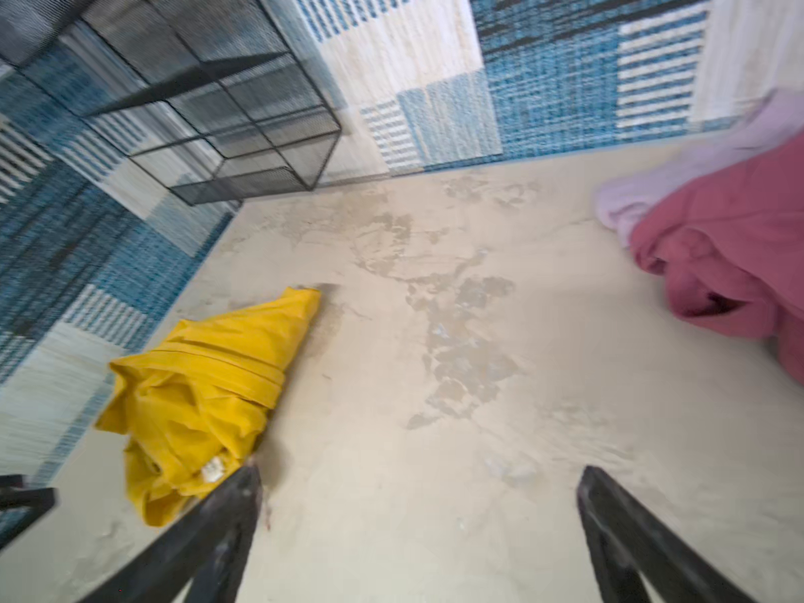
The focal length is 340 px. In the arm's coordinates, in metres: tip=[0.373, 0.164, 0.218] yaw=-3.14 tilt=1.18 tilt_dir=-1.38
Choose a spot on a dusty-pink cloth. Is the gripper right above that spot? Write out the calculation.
Dusty-pink cloth: pixel (774, 243)
Where the gripper would land: (533, 547)
Gap right in the picture ≈ 0.181 m
Gap up in the picture ≈ 0.127 m
Picture right, in the arm's axes = (cos(yaw), sin(yaw)) = (cos(-3.14), sin(-3.14)) = (-1.000, -0.002)
Picture up, in the arm's axes = (-sin(yaw), cos(yaw)) = (0.002, -1.000)
Move = gap right × picture right + gap up × picture up = 0.181 × (-1.000, -0.002) + 0.127 × (0.002, -1.000) = (-0.181, -0.127) m
Target = tip + move = (0.373, 0.164) + (-0.181, -0.127) = (0.192, 0.037) m
Length of the move = √((-0.181)² + (-0.127)²) = 0.221 m
Lined up (within 0.02 m)? 0.221 ≥ 0.02, so no
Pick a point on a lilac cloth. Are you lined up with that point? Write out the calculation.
Lilac cloth: pixel (630, 195)
Where the gripper would land: (533, 547)
Gap right in the picture ≈ 0.144 m
Gap up in the picture ≈ 0.236 m
Picture right, in the arm's axes = (cos(yaw), sin(yaw)) = (cos(-3.14), sin(-3.14)) = (-1.000, -0.002)
Picture up, in the arm's axes = (-sin(yaw), cos(yaw)) = (0.002, -1.000)
Move = gap right × picture right + gap up × picture up = 0.144 × (-1.000, -0.002) + 0.236 × (0.002, -1.000) = (-0.144, -0.236) m
Target = tip + move = (0.373, 0.164) + (-0.144, -0.236) = (0.229, -0.072) m
Length of the move = √((-0.144)² + (-0.236)²) = 0.276 m
Lined up (within 0.02 m)? 0.276 ≥ 0.02, so no
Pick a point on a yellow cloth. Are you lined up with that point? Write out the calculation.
Yellow cloth: pixel (198, 390)
Where the gripper would land: (533, 547)
Gap right in the picture ≈ -0.301 m
Gap up in the picture ≈ 0.131 m
Picture right, in the arm's axes = (cos(yaw), sin(yaw)) = (cos(-3.14), sin(-3.14)) = (-1.000, -0.002)
Picture up, in the arm's axes = (-sin(yaw), cos(yaw)) = (0.002, -1.000)
Move = gap right × picture right + gap up × picture up = -0.301 × (-1.000, -0.002) + 0.131 × (0.002, -1.000) = (0.301, -0.130) m
Target = tip + move = (0.373, 0.164) + (0.301, -0.130) = (0.674, 0.034) m
Length of the move = √(0.301² + (-0.130)²) = 0.328 m
Lined up (within 0.02 m)? 0.328 ≥ 0.02, so no
